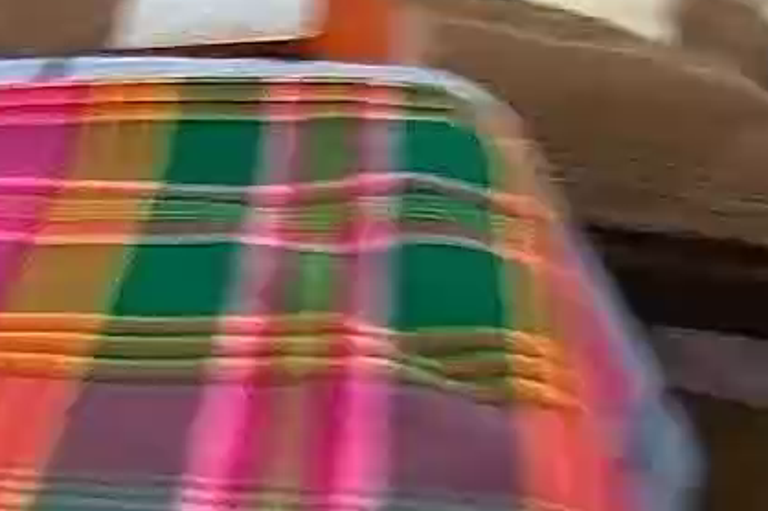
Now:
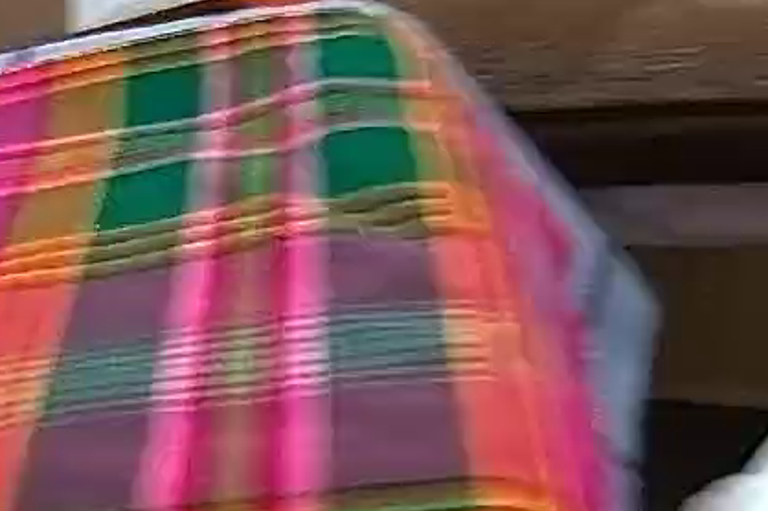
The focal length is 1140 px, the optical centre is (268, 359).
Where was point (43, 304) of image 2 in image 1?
[37, 398]
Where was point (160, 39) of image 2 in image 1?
[220, 80]
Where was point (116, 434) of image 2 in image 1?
out of view
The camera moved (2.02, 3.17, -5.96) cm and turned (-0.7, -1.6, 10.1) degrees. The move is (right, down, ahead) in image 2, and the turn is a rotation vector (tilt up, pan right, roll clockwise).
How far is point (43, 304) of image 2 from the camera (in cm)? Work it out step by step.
In image 1: (37, 398)
Lens distortion: small
Corrected for the turn = (37, 398) rotated by (0.7, 1.6, -10.1) degrees = (79, 421)
Parallax in y = 421 - 304 = 117 px
Pixels from centre = 421 - 359 = 62 px
Depth = (focal length × move down - pixels from centre × move ahead) / parallax = (1140 × 3.17 - 62 × (-5.96)) / 117 = (3613.8 - (-369.52)) / 117 = 3983.32 / 117 = 34.0 cm
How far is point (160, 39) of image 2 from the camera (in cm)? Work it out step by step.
In image 1: (220, 80)
Lens distortion: too large to triangulate
Depth ≈ 45.2 cm
